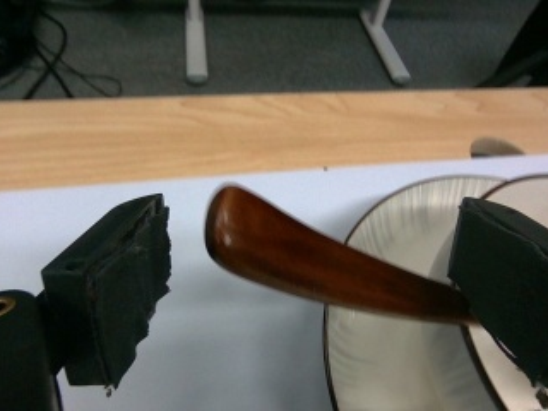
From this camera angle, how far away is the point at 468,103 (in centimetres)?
31.9

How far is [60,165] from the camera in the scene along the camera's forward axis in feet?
0.76

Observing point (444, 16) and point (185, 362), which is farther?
point (444, 16)

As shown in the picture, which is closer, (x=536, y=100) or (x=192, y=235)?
(x=192, y=235)

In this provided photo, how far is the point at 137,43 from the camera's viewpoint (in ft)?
4.46

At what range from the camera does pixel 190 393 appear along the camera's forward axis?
0.478 feet

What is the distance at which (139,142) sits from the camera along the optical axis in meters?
0.25

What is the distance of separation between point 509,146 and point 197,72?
3.651 feet

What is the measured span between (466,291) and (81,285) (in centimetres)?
8.6

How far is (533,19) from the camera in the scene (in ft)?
3.77

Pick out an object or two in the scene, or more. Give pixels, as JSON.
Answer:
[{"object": "wooden spoon", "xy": [324, 268]}]

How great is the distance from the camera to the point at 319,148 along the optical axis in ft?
0.87

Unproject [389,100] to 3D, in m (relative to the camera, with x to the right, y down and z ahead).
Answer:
(0.097, -0.088, 0.310)

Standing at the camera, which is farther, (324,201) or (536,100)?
(536,100)

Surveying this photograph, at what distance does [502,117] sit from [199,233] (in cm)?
27.9

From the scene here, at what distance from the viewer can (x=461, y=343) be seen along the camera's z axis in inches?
3.55

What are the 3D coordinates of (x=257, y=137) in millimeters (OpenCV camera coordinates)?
(-12, -48, 265)

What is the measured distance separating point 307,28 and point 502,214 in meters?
1.65
